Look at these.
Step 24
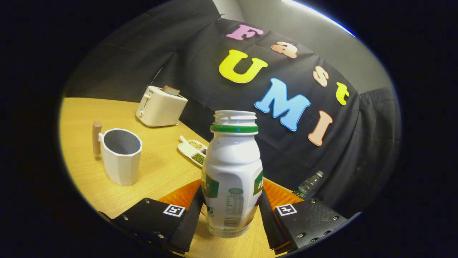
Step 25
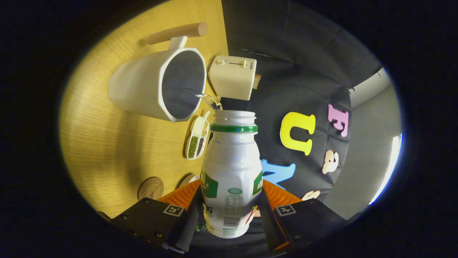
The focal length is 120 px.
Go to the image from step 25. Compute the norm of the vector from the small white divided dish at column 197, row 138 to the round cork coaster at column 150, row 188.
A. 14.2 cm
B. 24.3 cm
B. 24.3 cm

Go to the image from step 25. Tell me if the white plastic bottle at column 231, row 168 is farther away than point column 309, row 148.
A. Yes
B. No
B. No

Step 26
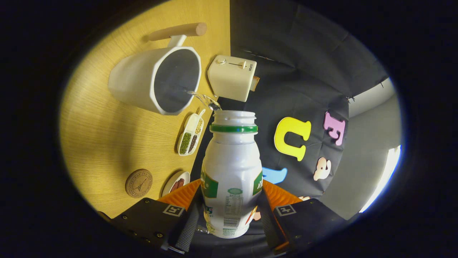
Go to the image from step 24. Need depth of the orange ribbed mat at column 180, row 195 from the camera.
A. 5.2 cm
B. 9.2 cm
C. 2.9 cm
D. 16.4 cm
B. 9.2 cm

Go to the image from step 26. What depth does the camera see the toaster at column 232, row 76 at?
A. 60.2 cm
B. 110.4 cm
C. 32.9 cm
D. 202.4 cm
C. 32.9 cm

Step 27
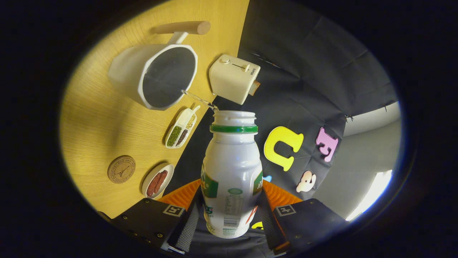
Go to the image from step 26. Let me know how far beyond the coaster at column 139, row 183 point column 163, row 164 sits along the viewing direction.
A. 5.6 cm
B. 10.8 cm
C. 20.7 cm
B. 10.8 cm

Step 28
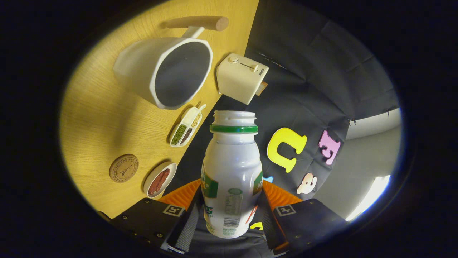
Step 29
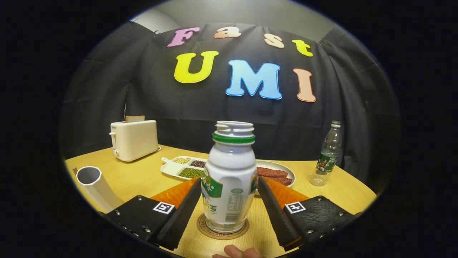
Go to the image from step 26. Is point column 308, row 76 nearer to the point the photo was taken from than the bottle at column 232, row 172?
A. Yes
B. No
B. No

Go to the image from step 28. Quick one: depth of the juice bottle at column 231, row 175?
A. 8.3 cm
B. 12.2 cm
A. 8.3 cm

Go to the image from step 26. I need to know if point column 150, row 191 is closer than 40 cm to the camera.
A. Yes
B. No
A. Yes

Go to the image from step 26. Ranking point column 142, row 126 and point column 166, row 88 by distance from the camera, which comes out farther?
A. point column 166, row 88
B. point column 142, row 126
B. point column 142, row 126

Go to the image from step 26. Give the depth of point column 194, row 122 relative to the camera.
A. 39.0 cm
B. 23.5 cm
A. 39.0 cm

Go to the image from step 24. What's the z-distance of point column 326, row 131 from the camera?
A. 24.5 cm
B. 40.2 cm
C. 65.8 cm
C. 65.8 cm

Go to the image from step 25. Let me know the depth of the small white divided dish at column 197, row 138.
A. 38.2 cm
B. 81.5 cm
A. 38.2 cm

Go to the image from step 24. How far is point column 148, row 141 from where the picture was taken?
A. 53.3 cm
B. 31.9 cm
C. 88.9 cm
B. 31.9 cm

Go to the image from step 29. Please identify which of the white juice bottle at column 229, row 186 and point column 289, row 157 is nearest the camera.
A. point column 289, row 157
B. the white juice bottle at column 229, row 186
B. the white juice bottle at column 229, row 186

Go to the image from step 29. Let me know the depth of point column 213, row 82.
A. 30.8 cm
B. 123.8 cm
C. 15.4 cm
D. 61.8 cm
D. 61.8 cm

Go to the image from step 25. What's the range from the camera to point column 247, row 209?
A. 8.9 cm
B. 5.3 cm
A. 8.9 cm

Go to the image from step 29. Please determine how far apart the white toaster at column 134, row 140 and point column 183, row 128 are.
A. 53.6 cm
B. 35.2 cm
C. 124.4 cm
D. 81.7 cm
B. 35.2 cm

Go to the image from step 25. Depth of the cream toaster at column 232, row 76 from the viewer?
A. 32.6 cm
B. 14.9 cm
A. 32.6 cm

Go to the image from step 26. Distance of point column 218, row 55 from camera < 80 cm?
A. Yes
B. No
A. Yes

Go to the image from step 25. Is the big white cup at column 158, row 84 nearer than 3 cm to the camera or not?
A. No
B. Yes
A. No

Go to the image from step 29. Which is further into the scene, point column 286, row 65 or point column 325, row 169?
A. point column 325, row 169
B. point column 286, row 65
B. point column 286, row 65

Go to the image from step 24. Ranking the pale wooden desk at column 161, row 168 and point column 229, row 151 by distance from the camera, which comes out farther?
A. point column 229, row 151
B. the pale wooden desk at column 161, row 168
B. the pale wooden desk at column 161, row 168

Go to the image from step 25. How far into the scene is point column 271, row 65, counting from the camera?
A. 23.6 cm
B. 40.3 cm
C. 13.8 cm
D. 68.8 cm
D. 68.8 cm

